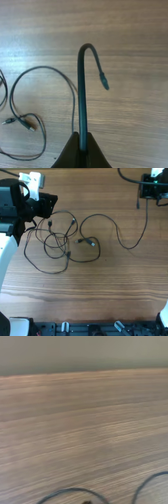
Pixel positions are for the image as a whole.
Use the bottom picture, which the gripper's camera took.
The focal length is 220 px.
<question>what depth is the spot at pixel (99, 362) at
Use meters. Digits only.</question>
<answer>0.498</answer>
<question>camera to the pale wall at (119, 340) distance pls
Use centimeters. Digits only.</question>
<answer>45.9</answer>
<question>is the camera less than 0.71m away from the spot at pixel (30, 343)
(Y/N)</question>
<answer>Y.</answer>
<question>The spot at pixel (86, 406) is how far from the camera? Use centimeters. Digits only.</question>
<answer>43.9</answer>
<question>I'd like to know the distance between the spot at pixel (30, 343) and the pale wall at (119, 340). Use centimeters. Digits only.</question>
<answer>17.1</answer>
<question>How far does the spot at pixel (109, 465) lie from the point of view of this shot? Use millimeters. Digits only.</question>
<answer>375</answer>
